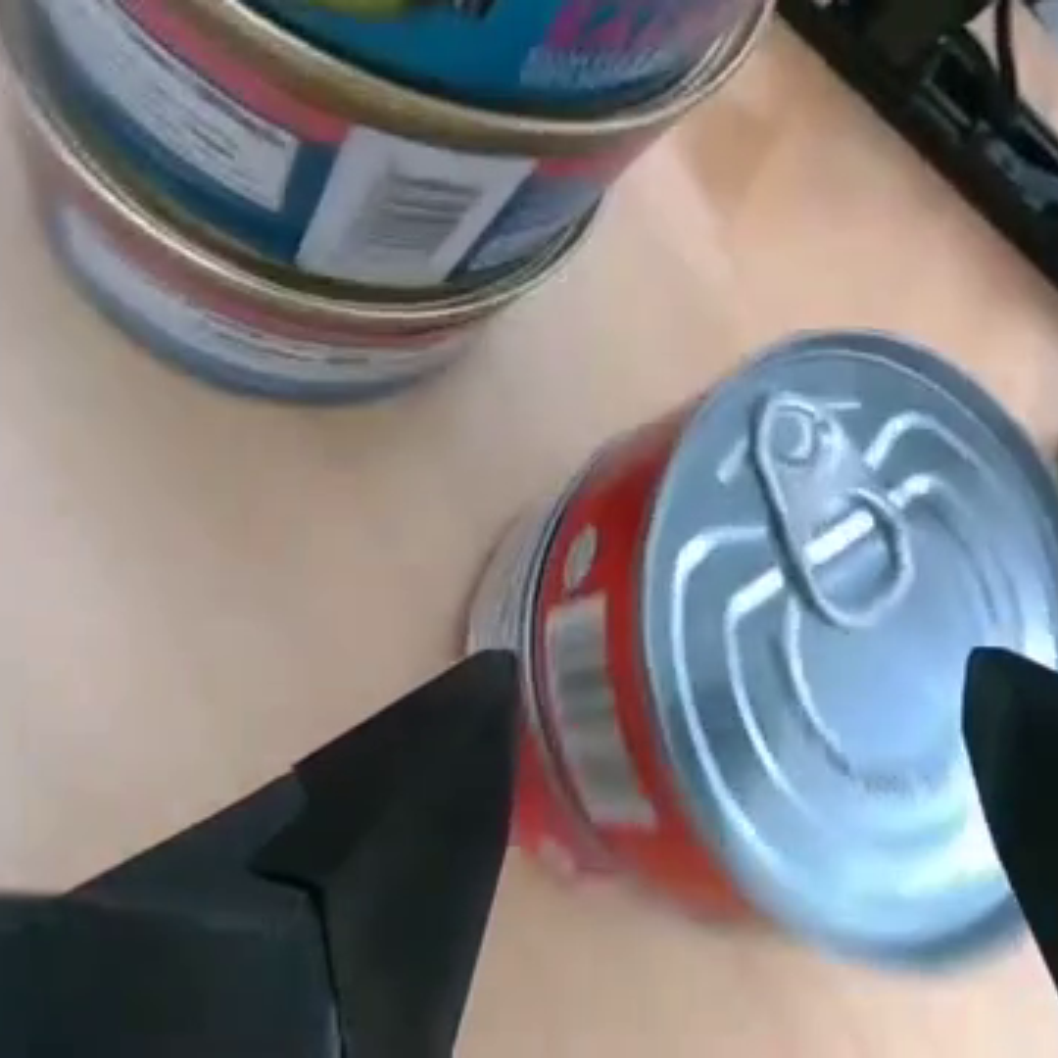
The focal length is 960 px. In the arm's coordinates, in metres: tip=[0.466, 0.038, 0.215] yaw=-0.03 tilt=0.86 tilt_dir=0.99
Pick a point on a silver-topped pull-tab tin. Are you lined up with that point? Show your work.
Silver-topped pull-tab tin: at (824, 489)
Going straight down, the gripper lands at: (730, 705)
Offset right in the picture ≈ 0.014 m
Offset up in the picture ≈ 0.028 m
Picture right, in the arm's axes = (cos(yaw), sin(yaw)) = (cos(-0.03), sin(-0.03)) = (1.000, -0.030)
Picture up, in the arm's axes = (-sin(yaw), cos(yaw)) = (0.030, 1.000)
Move = offset right × picture right + offset up × picture up = 0.014 × (1.000, -0.030) + 0.028 × (0.030, 1.000) = (0.015, 0.028) m
New position = tip + move = (0.466, 0.038) + (0.015, 0.028) = (0.481, 0.066) m
Distance to move = √(0.015² + 0.028²) = 0.032 m
Lined up (within 0.02 m)? 0.032 ≥ 0.02, so no
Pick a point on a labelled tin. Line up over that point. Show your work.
Labelled tin: at (392, 189)
Going straight down, the gripper lands at: (730, 705)
Offset right in the picture ≈ -0.046 m
Offset up in the picture ≈ 0.051 m
Picture right, in the arm's axes = (cos(yaw), sin(yaw)) = (cos(-0.03), sin(-0.03)) = (1.000, -0.030)
Picture up, in the arm's axes = (-sin(yaw), cos(yaw)) = (0.030, 1.000)
Move = offset right × picture right + offset up × picture up = -0.046 × (1.000, -0.030) + 0.051 × (0.030, 1.000) = (-0.044, 0.052) m
New position = tip + move = (0.466, 0.038) + (-0.044, 0.052) = (0.422, 0.090) m
Distance to move = √((-0.044)² + 0.052²) = 0.068 m
Lined up already (within 0.02 m)? 0.068 ≥ 0.02, so no
